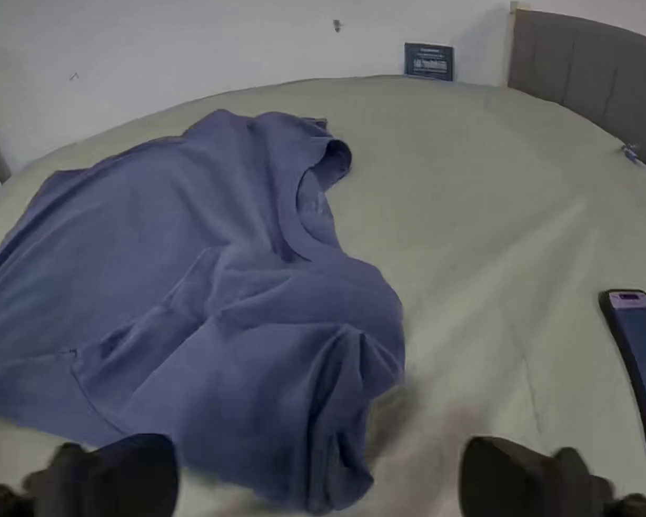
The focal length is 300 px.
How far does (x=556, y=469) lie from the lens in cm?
6.0

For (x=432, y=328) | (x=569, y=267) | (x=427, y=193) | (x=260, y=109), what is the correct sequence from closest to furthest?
(x=432, y=328) → (x=569, y=267) → (x=427, y=193) → (x=260, y=109)

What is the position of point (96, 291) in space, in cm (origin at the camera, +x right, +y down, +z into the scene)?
(-20.5, 2.3, 22.0)

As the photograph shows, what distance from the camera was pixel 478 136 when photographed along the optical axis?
15.59 inches

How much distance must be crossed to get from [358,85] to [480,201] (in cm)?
58.4

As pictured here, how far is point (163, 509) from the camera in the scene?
0.076 metres

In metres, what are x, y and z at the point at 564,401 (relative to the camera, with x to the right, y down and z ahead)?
(0.148, 0.081, 0.127)

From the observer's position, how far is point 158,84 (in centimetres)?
85.4

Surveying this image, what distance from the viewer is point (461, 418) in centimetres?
13.2

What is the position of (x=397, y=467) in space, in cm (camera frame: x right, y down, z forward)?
(3.7, 10.0, 11.8)

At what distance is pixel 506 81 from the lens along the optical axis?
2.695 feet

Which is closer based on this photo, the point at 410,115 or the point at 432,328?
the point at 432,328

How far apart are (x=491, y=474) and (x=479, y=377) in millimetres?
70

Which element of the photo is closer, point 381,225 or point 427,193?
point 381,225

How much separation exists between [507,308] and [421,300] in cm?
6.3

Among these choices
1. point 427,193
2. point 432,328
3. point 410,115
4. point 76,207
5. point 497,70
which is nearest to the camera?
point 432,328

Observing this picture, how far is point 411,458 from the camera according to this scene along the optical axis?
120mm

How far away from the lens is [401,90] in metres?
0.639

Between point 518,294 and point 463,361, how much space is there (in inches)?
3.02

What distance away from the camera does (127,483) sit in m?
0.065

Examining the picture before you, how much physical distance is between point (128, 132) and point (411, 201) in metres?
0.830

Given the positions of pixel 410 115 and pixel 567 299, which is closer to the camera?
pixel 567 299

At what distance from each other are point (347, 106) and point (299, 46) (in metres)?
0.520
